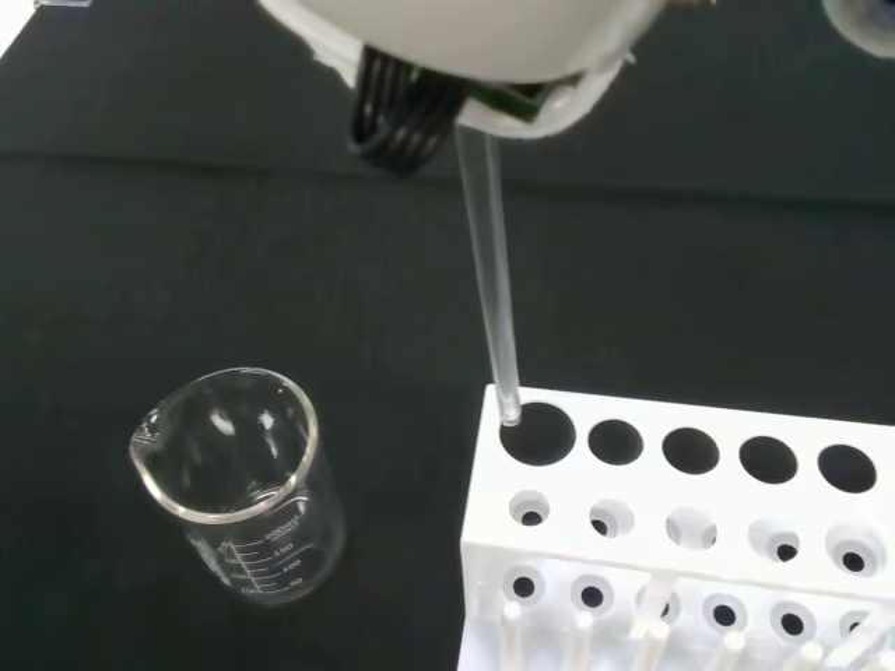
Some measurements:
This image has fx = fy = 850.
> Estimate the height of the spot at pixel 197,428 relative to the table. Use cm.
Roughly 7.5 cm
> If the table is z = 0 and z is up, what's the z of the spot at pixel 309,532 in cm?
Roughly 5.0 cm
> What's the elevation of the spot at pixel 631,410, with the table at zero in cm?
Roughly 8.8 cm
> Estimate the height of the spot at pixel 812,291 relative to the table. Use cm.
Roughly 0.0 cm
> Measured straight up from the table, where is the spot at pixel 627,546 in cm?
Roughly 8.8 cm
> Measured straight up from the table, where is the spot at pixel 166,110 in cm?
Roughly 0.0 cm
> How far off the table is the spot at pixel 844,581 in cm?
Roughly 8.5 cm
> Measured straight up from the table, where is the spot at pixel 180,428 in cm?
Roughly 8.0 cm
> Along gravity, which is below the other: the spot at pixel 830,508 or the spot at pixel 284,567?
The spot at pixel 284,567
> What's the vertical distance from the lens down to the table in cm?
Roughly 38.6 cm
